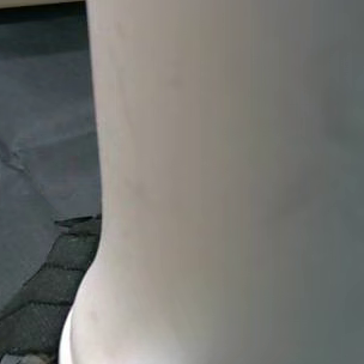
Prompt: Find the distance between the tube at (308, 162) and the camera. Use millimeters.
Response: About 50 millimeters from the camera.

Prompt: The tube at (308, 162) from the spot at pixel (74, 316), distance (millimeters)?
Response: approx 37 millimeters

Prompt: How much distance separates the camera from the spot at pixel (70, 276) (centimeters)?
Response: About 7.4 centimeters from the camera.

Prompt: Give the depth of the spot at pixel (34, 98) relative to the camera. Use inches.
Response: Maybe 8.4 inches.

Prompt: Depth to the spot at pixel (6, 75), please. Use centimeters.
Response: Depth: 21.8 centimeters.

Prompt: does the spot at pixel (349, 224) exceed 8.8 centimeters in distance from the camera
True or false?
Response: false

